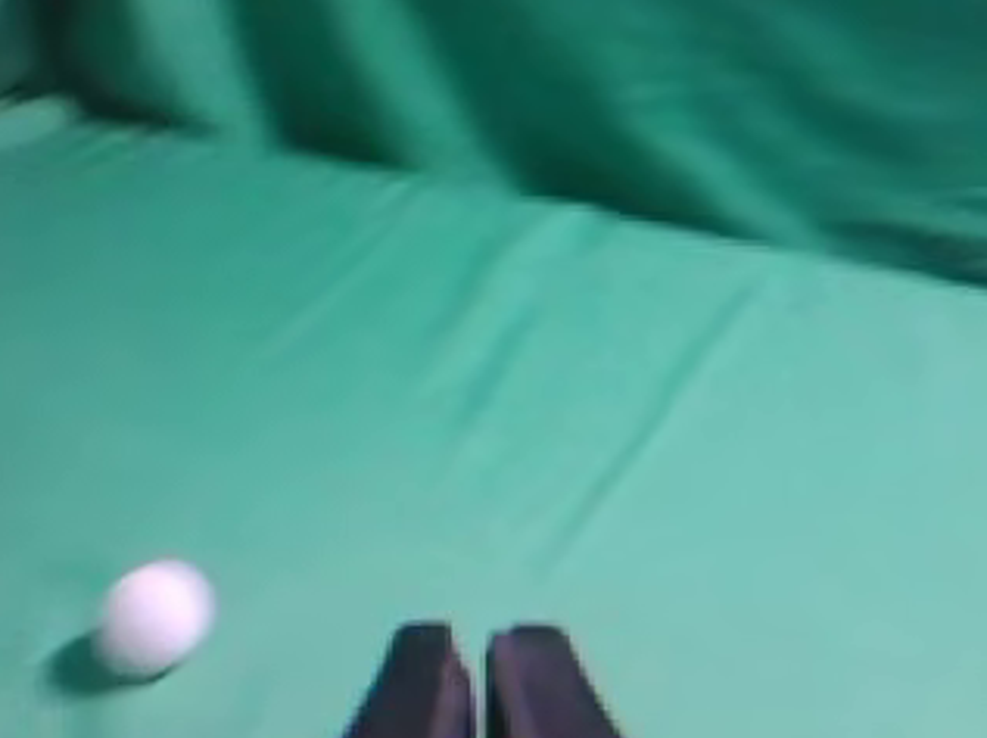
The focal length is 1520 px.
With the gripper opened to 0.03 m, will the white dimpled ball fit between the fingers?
nope
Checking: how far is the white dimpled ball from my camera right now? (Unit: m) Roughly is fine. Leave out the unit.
0.59
